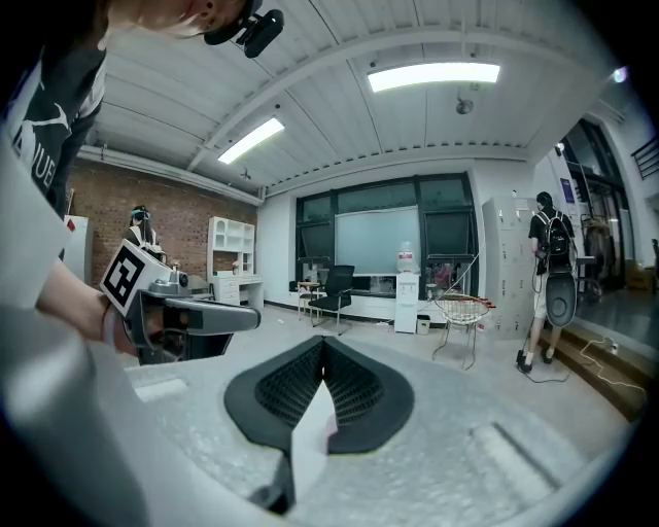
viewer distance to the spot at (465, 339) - 149.0 cm
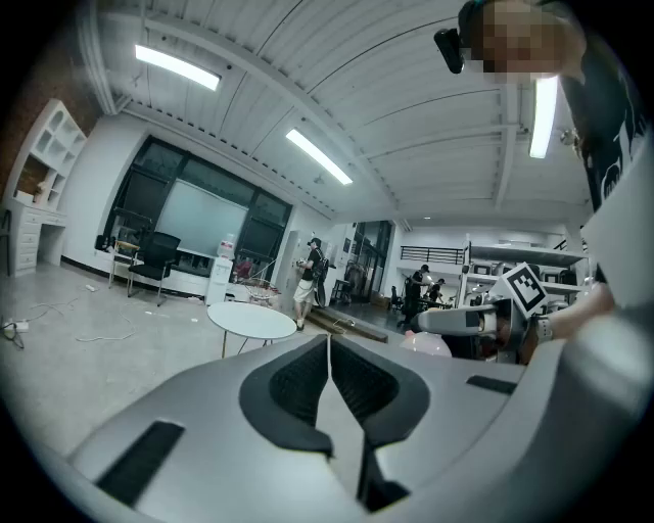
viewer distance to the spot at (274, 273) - 340.4 cm
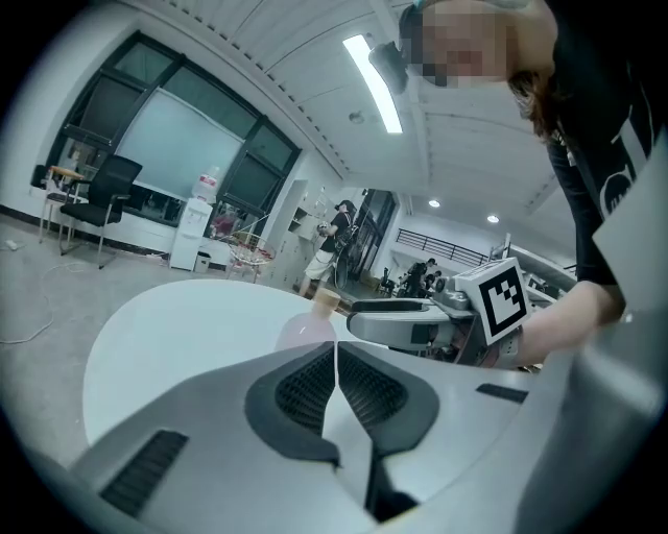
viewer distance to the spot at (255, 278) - 184.4 cm
